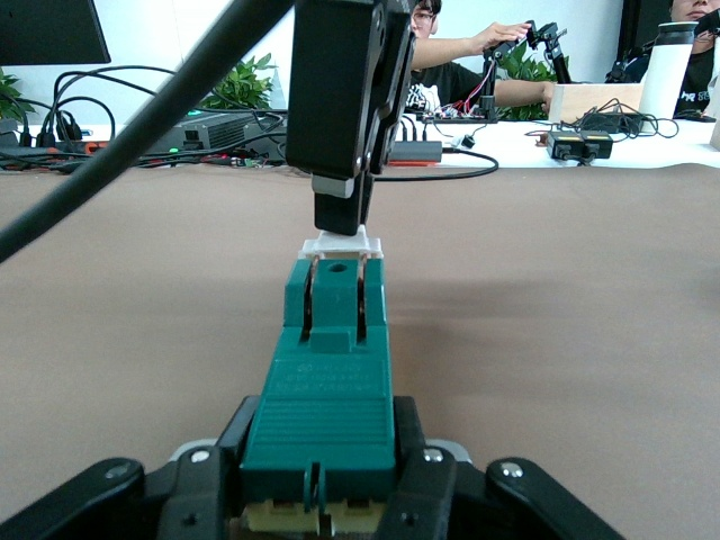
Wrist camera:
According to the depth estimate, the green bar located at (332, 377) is 14.9 cm from the camera.
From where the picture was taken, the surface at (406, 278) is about 29.2 cm away.
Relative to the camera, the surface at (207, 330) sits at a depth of 23.8 cm.
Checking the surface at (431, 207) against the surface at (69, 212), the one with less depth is the surface at (69, 212).
